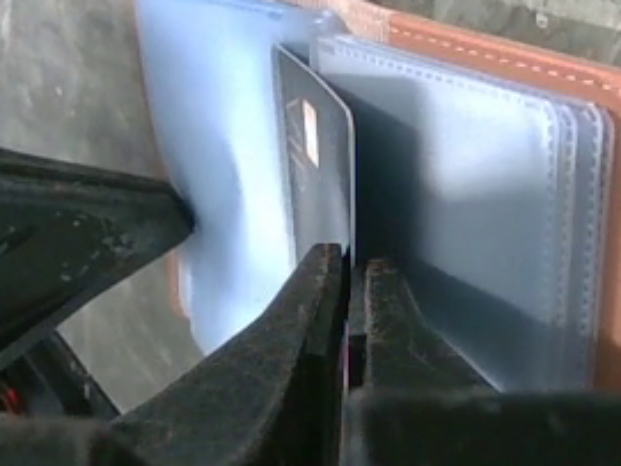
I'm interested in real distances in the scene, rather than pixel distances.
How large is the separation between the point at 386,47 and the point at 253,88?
0.044 meters

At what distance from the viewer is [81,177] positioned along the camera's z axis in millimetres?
223

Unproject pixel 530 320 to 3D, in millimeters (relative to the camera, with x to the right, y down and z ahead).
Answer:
(33, 13, 133)

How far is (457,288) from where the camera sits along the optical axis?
0.474 ft

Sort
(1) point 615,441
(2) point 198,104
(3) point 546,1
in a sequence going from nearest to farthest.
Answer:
(1) point 615,441, (3) point 546,1, (2) point 198,104

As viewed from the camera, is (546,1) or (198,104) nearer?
(546,1)

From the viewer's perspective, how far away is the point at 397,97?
143 millimetres

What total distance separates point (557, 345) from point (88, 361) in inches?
10.30

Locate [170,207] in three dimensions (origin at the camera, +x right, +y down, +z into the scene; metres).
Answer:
(-0.034, -0.007, 0.225)

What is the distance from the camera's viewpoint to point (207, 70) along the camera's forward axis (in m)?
0.198

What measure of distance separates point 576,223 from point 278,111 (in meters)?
0.077

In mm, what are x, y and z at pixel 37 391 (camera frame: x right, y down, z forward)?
(-110, 64, 384)

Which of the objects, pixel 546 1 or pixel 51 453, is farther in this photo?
pixel 546 1

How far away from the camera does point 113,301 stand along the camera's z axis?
0.320 meters

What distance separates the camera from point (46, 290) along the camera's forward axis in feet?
0.743

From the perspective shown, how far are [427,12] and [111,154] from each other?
156mm

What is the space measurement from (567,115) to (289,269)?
0.301 feet

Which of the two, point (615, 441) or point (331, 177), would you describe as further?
point (331, 177)

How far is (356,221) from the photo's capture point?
0.533 ft

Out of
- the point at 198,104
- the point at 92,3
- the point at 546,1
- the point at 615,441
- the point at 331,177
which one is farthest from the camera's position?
the point at 92,3

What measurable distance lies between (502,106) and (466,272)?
30 mm

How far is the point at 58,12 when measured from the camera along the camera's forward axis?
28.5 cm

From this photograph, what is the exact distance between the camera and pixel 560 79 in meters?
0.122
